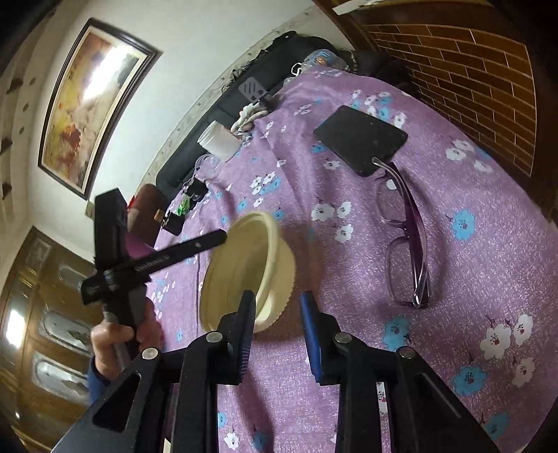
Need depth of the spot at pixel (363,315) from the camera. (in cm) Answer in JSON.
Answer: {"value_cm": 14.7}
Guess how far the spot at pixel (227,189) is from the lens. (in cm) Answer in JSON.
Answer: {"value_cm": 47.3}
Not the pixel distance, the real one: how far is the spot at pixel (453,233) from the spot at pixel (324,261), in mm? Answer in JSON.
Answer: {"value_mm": 121}
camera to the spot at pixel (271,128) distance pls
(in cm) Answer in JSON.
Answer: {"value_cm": 47.3}
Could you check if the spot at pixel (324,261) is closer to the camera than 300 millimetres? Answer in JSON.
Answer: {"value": true}
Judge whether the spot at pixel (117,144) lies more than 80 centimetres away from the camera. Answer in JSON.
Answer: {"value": true}
